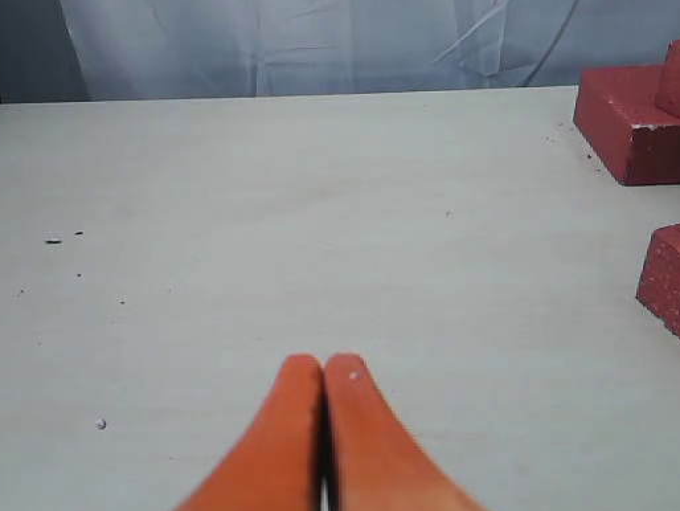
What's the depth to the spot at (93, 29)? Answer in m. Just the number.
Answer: 0.660
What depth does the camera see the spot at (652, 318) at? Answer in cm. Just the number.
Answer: 38.0
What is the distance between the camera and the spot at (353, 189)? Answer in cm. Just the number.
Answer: 50.8
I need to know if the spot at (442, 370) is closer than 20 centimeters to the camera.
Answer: no
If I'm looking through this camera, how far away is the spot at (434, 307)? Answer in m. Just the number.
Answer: 0.392
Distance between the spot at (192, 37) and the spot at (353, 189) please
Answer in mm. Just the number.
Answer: 286
